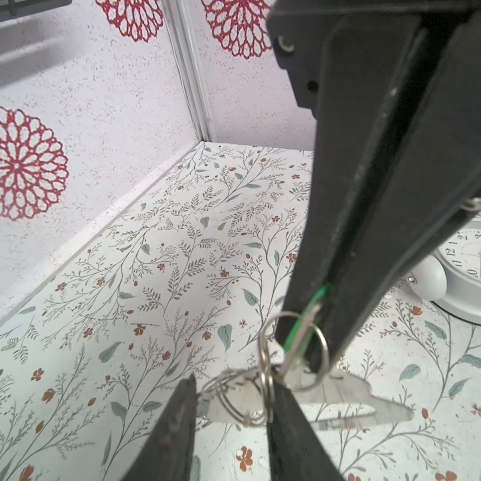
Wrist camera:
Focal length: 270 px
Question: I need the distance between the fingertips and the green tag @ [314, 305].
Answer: approximately 1.9 inches

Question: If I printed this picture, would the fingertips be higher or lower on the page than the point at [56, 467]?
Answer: higher

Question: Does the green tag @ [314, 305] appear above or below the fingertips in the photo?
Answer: above

